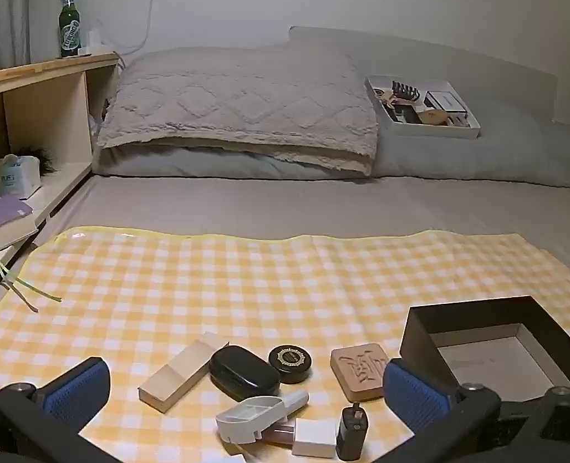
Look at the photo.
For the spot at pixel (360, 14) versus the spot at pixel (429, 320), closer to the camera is the spot at pixel (429, 320).
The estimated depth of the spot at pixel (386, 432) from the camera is 375 mm.
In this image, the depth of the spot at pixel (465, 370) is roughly 462 mm.
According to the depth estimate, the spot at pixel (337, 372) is 448 mm from the camera.
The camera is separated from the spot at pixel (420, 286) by 639 mm.
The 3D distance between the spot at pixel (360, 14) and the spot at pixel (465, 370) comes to 1218 mm.
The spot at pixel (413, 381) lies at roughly 113 mm from the camera.
